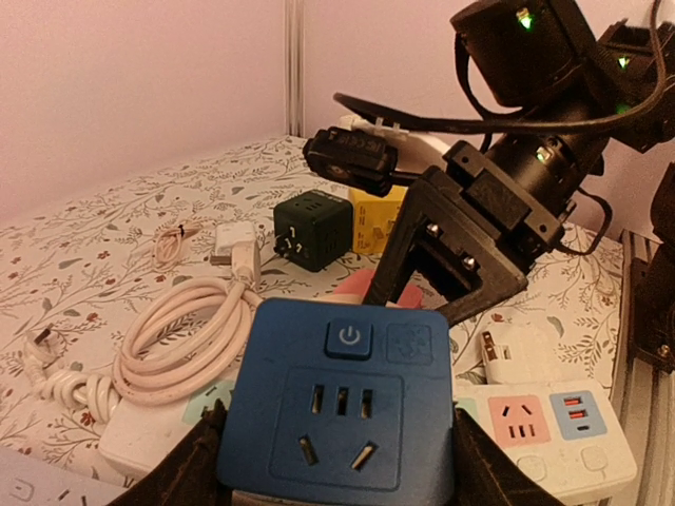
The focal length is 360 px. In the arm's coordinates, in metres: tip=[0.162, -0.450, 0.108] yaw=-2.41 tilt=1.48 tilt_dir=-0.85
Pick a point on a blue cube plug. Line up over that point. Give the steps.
Blue cube plug: pixel (338, 395)
Where the gripper would land: (335, 430)
Offset right in the image ≈ -0.001 m
Offset up in the image ≈ 0.001 m
Image right, in the arm's axes = (cos(yaw), sin(yaw)) = (cos(-2.41), sin(-2.41)) = (-0.744, -0.668)
Image up, in the arm's axes = (-sin(yaw), cos(yaw)) = (0.668, -0.744)
Move = offset right × image right + offset up × image up = -0.001 × (-0.744, -0.668) + 0.001 × (0.668, -0.744) = (0.001, 0.000) m
Goal = tip + move = (0.162, -0.450) + (0.001, 0.000) = (0.163, -0.450) m
Length of the move = √(0.001² + 0.000²) = 0.001 m
Already lined up (within 0.02 m)? 0.001 < 0.02, so yes
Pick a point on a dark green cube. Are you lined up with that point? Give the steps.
Dark green cube: pixel (311, 233)
Where the gripper would land: (335, 430)
Offset right in the image ≈ -0.018 m
Offset up in the image ≈ 0.223 m
Image right, in the arm's axes = (cos(yaw), sin(yaw)) = (cos(-2.41), sin(-2.41)) = (-0.744, -0.668)
Image up, in the arm's axes = (-sin(yaw), cos(yaw)) = (0.668, -0.744)
Move = offset right × image right + offset up × image up = -0.018 × (-0.744, -0.668) + 0.223 × (0.668, -0.744) = (0.162, -0.154) m
Goal = tip + move = (0.162, -0.450) + (0.162, -0.154) = (0.324, -0.604) m
Length of the move = √(0.162² + (-0.154)²) = 0.224 m
Lined up (within 0.02 m)? 0.224 ≥ 0.02, so no
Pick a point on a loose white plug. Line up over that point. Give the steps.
Loose white plug: pixel (506, 353)
Where the gripper would land: (335, 430)
Offset right in the image ≈ 0.125 m
Offset up in the image ≈ 0.104 m
Image right, in the arm's axes = (cos(yaw), sin(yaw)) = (cos(-2.41), sin(-2.41)) = (-0.744, -0.668)
Image up, in the arm's axes = (-sin(yaw), cos(yaw)) = (0.668, -0.744)
Move = offset right × image right + offset up × image up = 0.125 × (-0.744, -0.668) + 0.104 × (0.668, -0.744) = (-0.024, -0.161) m
Goal = tip + move = (0.162, -0.450) + (-0.024, -0.161) = (0.138, -0.611) m
Length of the move = √((-0.024)² + (-0.161)²) = 0.163 m
Already lined up (within 0.02 m)? 0.163 ≥ 0.02, so no
